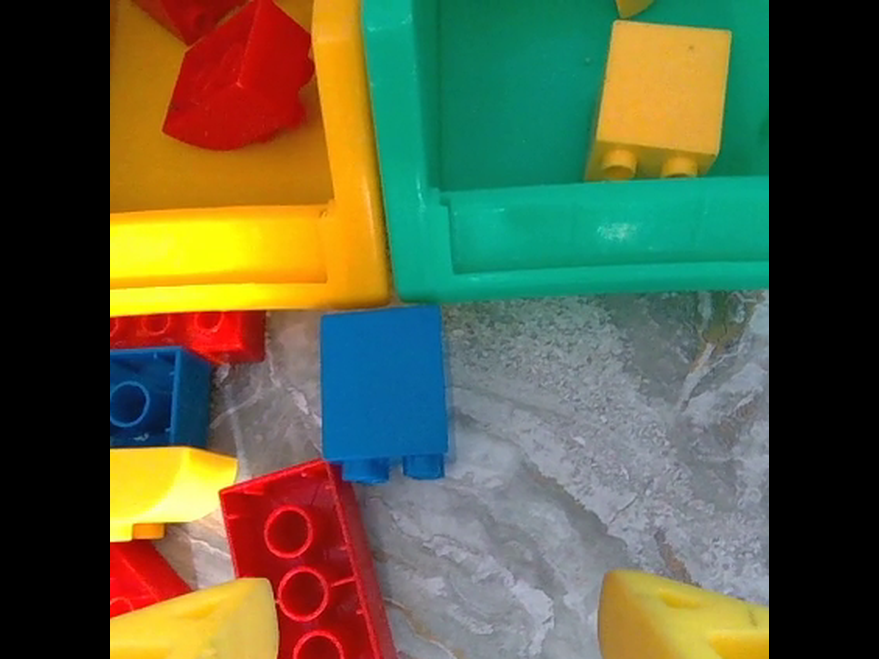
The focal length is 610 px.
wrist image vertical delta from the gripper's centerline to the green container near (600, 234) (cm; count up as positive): 4.0
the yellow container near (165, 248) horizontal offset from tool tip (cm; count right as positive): -7.0
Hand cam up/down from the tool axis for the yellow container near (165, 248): up
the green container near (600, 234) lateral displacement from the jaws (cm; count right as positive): 4.0
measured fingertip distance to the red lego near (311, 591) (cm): 7.5
